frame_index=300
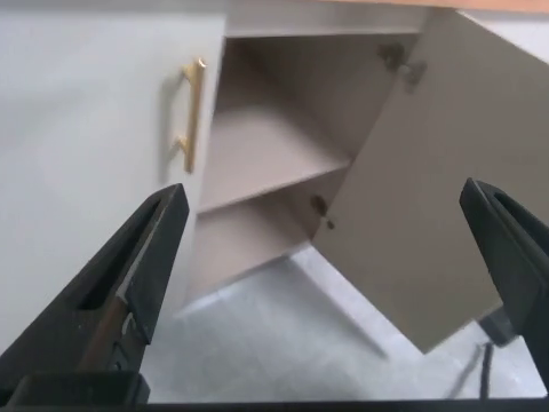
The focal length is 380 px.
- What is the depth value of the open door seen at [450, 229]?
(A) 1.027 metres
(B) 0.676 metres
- (B) 0.676 metres
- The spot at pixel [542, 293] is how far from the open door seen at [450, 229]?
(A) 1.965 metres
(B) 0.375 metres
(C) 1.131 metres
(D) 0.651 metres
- (D) 0.651 metres
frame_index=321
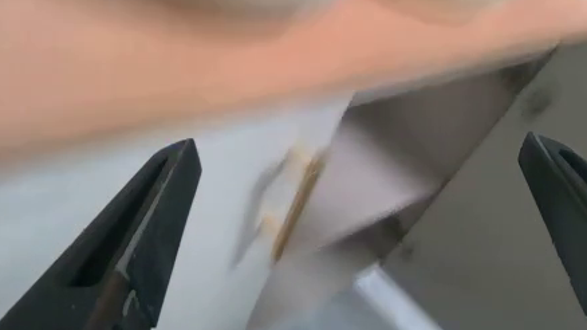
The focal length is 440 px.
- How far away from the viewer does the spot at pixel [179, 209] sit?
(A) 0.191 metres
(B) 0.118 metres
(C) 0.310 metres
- (B) 0.118 metres
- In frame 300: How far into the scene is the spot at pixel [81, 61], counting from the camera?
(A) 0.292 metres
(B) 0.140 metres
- (A) 0.292 metres
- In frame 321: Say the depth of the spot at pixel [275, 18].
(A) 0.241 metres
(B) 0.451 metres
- (A) 0.241 metres
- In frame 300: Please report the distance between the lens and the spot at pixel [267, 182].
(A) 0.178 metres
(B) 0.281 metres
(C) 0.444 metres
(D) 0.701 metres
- (D) 0.701 metres
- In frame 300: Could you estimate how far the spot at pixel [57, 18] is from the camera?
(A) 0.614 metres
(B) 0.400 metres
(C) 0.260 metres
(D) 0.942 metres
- (C) 0.260 metres
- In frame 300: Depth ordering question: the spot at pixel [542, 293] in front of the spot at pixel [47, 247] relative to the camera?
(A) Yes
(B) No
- (A) Yes
